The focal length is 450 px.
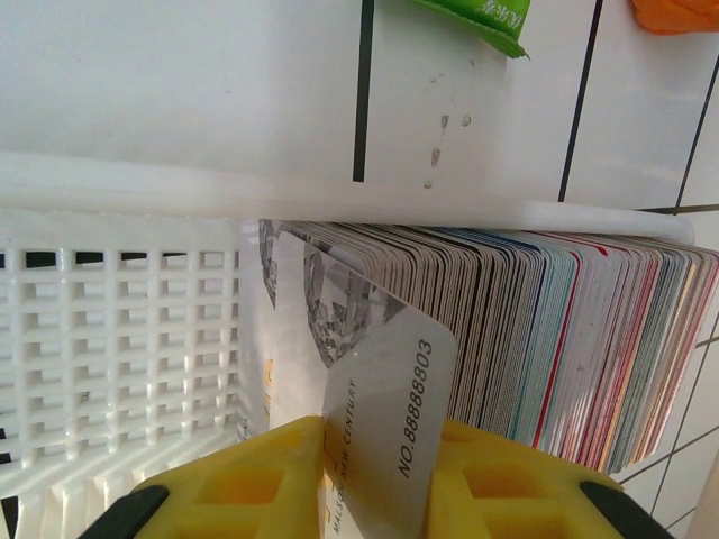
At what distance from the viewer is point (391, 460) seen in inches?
2.71

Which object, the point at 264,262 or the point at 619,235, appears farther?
the point at 619,235

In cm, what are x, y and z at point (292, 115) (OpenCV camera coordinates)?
(-1.8, -4.4, 12.1)

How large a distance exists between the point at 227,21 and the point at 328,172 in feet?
0.151

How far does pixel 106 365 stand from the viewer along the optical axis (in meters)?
0.114

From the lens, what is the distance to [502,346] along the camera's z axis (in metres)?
0.104

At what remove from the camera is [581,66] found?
171 millimetres

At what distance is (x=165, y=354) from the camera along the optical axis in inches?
4.74

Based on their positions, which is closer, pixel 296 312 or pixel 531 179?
pixel 296 312

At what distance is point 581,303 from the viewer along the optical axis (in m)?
0.116

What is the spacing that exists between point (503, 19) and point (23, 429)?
0.558ft

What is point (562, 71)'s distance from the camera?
167 millimetres

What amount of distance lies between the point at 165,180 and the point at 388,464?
0.058 metres

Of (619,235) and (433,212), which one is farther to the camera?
(619,235)

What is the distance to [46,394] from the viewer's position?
0.109 m

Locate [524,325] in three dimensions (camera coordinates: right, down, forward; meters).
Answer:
(0.040, 0.012, 0.106)

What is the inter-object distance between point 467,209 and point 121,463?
0.117 meters

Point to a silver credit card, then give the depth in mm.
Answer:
[388, 416], 68 mm
